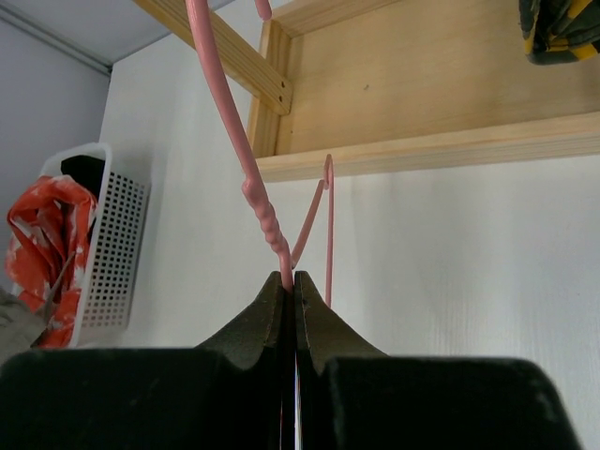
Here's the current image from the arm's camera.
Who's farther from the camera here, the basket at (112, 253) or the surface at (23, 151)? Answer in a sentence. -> It's the surface at (23, 151).
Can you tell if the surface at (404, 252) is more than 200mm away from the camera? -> Yep.
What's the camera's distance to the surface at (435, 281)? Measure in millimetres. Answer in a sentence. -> It's about 366mm away.
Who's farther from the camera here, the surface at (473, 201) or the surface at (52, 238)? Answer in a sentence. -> That would be the surface at (52, 238).
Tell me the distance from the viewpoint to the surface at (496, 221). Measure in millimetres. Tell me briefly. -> Roughly 346mm.
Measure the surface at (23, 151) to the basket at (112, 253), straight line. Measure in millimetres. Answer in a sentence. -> I get 404mm.
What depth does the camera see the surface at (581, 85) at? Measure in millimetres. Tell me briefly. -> Approximately 324mm.
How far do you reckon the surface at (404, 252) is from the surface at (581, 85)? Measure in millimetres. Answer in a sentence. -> I get 218mm.
